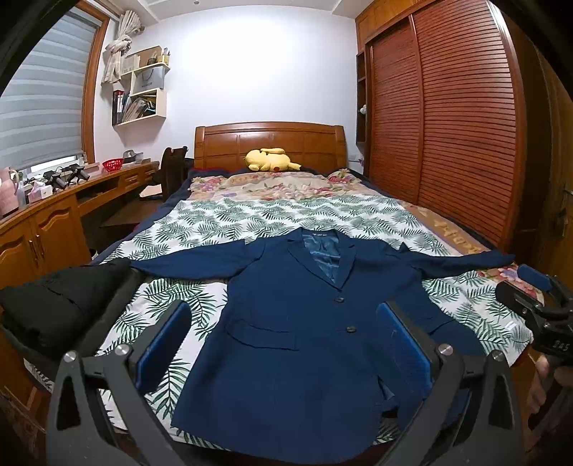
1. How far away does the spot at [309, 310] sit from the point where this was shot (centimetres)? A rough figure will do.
41 centimetres
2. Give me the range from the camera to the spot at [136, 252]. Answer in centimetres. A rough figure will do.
63 centimetres
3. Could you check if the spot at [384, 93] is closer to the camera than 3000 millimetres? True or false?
true
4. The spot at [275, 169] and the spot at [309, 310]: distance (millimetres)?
1561 millimetres
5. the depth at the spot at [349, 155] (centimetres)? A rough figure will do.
215 centimetres
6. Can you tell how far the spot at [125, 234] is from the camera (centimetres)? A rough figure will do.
112 centimetres
